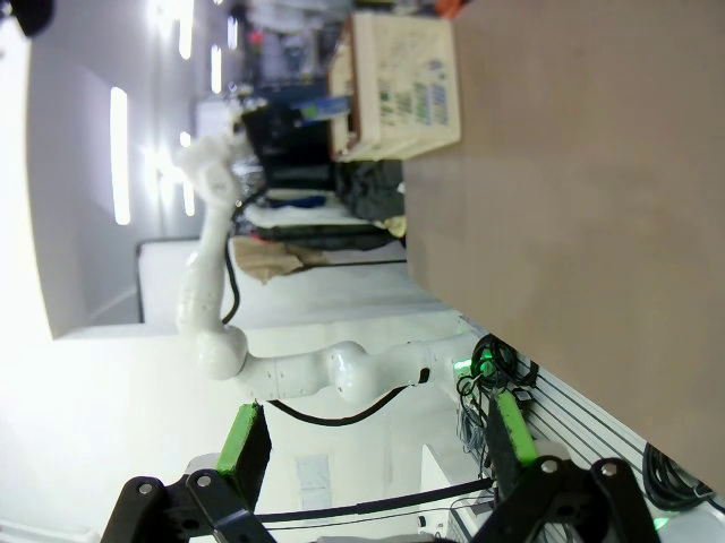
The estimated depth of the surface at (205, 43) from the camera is 2514 mm.
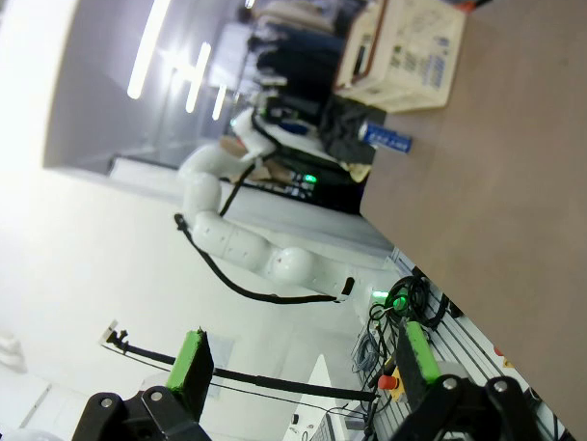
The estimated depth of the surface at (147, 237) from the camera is 1590 mm.
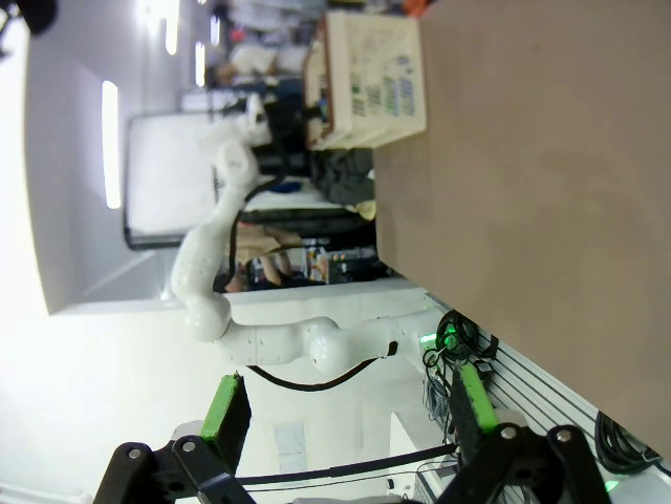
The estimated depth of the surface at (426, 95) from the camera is 709 mm.
